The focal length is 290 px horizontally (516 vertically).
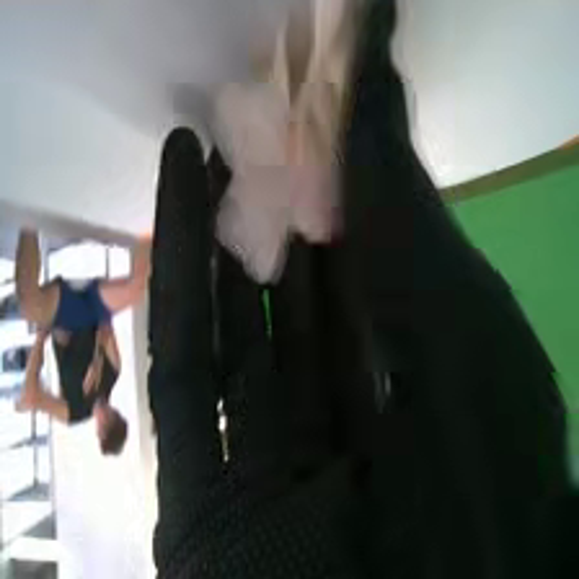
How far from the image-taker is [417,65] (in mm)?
108

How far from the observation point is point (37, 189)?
12.9 centimetres

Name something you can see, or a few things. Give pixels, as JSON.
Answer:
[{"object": "pale bloom", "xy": [288, 169]}]

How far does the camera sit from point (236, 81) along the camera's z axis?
0.288 ft

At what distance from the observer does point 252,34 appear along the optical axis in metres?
0.080

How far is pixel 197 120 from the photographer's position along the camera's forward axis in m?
0.106

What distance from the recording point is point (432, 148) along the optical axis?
0.558 ft

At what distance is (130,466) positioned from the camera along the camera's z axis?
9.001 ft

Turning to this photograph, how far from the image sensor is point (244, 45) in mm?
83
